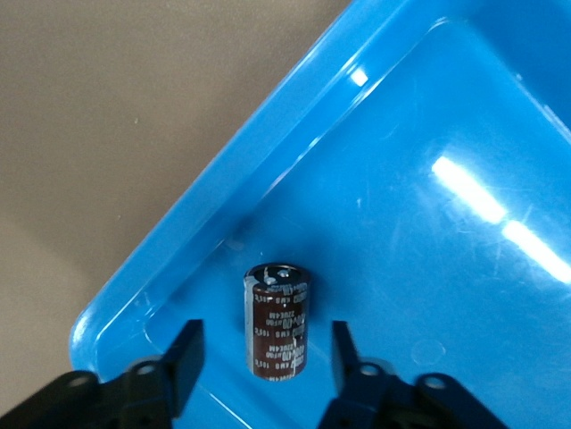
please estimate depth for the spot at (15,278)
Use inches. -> Its depth is about 7.7in.
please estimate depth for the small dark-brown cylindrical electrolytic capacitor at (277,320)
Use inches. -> Its depth is about 5.7in.
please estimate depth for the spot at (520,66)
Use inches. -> Its depth is about 5.1in.
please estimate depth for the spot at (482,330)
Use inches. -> Its depth is about 6.4in.
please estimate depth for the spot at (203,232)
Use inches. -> Its depth is about 5.6in.
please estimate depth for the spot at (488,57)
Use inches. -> Its depth is about 5.2in.
